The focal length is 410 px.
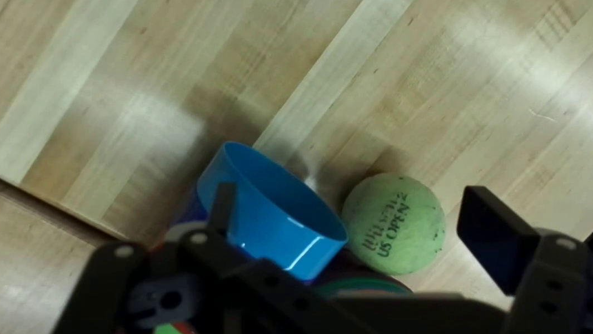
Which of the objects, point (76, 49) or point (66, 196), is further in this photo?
point (66, 196)

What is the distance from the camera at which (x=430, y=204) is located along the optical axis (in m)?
0.26

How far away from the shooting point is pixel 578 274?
3.95 inches

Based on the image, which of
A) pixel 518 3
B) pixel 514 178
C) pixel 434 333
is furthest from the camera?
pixel 514 178

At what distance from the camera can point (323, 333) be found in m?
0.07

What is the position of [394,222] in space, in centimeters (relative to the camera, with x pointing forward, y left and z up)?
(25.1, -5.9, -3.3)

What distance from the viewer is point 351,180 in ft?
0.96

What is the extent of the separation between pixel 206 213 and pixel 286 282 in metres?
0.12

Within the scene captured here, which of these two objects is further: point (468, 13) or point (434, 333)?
point (468, 13)

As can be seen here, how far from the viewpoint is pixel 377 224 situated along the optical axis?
0.835 feet

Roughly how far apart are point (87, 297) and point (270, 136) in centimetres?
18.8

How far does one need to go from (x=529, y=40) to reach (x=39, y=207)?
34.8cm

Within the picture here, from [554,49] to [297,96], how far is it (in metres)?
0.19

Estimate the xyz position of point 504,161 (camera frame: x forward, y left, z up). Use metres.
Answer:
(0.318, -0.157, 0.005)

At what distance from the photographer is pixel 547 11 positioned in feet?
0.93

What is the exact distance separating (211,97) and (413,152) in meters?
0.15

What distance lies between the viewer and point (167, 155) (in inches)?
10.15

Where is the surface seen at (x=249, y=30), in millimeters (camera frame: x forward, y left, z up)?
(243, 29, 83)

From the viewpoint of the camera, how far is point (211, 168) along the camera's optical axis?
0.724 ft

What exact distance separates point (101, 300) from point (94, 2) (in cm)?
19.3

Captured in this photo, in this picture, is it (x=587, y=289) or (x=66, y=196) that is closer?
(x=587, y=289)

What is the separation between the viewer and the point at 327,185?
290 millimetres

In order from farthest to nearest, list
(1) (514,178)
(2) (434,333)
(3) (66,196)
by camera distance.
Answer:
(1) (514,178) → (3) (66,196) → (2) (434,333)
